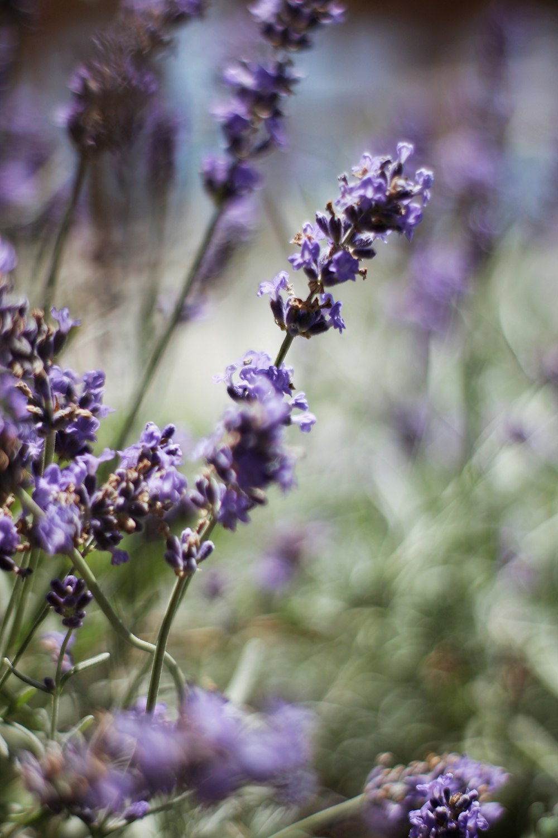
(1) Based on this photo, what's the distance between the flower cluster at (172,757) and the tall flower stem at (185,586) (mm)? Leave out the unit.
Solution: 39
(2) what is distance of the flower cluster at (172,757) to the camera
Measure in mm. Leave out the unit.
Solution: 192
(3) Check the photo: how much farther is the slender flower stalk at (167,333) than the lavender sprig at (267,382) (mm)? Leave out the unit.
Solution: 98
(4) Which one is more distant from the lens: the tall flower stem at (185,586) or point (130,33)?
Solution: point (130,33)
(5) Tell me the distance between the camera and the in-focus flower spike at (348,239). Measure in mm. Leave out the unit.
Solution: 226
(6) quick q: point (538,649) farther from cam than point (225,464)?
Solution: yes
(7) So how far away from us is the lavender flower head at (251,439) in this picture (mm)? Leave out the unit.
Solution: 195
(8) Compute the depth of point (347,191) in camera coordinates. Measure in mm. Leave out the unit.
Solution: 224
